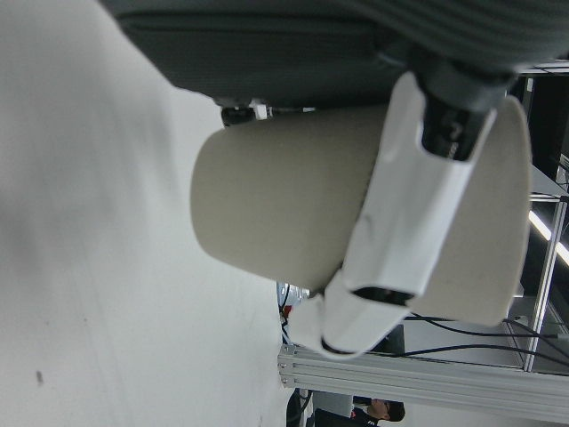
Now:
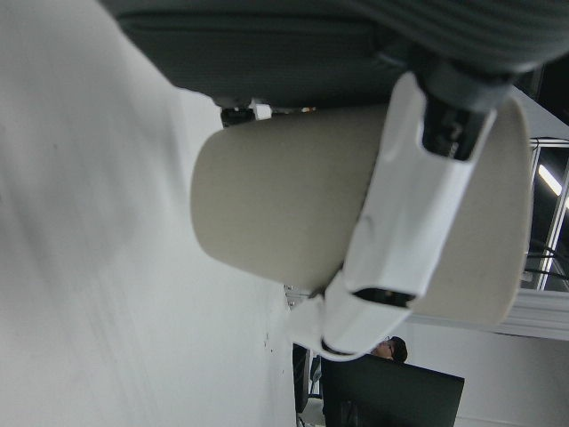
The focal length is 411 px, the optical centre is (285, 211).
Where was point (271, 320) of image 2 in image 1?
[265, 403]
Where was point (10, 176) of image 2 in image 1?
[50, 359]
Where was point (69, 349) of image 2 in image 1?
out of view
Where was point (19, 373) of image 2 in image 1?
out of view
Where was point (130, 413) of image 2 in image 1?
out of view
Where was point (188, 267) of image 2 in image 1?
[190, 380]
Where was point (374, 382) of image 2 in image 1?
out of view
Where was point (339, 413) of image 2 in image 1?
out of view
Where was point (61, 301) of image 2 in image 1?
out of view
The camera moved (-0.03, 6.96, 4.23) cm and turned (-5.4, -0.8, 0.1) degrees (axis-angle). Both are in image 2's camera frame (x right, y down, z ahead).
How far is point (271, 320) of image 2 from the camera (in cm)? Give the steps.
Match in image 1: (265, 403)
Lens distortion: small
With the camera's turn undone = (265, 403) rotated by (5.4, 0.8, -0.1) degrees = (272, 358)
Disparity in y = 358 - 320 = 38 px
Pixels from centre = 358 - 211 = 147 px
Depth = (focal length * move down - pixels from centre * move ahead) / disparity = (411 * 6.96 - 147 * 4.23) / 38 = (2860.56 - 621.81) / 38 = 2238.75 / 38 = 58.9 cm
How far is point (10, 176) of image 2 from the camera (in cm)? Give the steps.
Match in image 1: (50, 359)
Lens distortion: small
With the camera's turn undone = (50, 359) rotated by (5.4, 0.8, -0.1) degrees = (64, 316)
Disparity in y = 316 - 176 = 140 px
Pixels from centre = 316 - 211 = 105 px
Depth = (focal length * move down - pixels from centre * move ahead) / disparity = (411 * 6.96 - 105 * 4.23) / 140 = (2860.56 - 444.15) / 140 = 2416.41 / 140 = 17.3 cm
